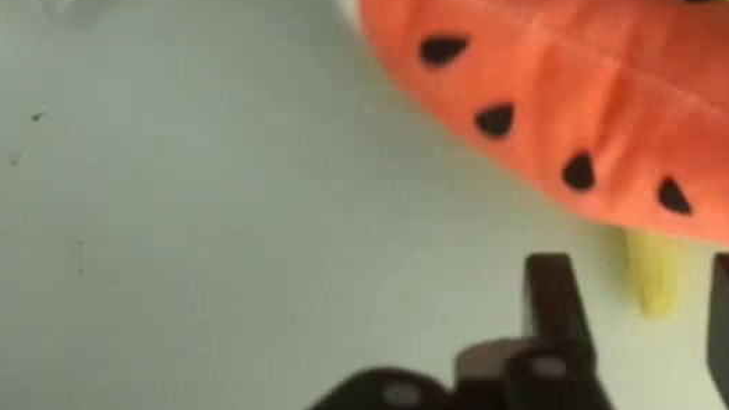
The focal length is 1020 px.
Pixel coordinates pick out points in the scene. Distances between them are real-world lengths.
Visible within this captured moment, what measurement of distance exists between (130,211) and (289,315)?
0.204 ft

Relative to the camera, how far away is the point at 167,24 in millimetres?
365

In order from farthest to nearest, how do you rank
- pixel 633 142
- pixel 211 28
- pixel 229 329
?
1. pixel 211 28
2. pixel 229 329
3. pixel 633 142

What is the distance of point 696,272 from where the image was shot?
13.17 inches

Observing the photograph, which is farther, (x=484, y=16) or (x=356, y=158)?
(x=356, y=158)

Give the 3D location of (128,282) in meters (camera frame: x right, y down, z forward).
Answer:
(-0.073, 0.024, 0.327)

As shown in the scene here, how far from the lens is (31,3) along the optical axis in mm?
363

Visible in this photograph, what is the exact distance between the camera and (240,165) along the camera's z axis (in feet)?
1.14

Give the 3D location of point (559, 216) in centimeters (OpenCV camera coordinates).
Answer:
(6.7, 0.4, 34.5)

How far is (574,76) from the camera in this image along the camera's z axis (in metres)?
0.20

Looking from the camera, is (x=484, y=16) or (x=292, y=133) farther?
(x=292, y=133)

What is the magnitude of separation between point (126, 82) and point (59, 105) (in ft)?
0.07

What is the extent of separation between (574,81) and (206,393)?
16.5 centimetres

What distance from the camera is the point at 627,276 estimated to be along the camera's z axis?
33.4cm

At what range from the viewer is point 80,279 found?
32.6 cm

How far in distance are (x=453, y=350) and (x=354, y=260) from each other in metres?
0.04

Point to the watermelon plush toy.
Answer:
(654, 94)

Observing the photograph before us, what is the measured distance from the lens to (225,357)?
12.59 inches
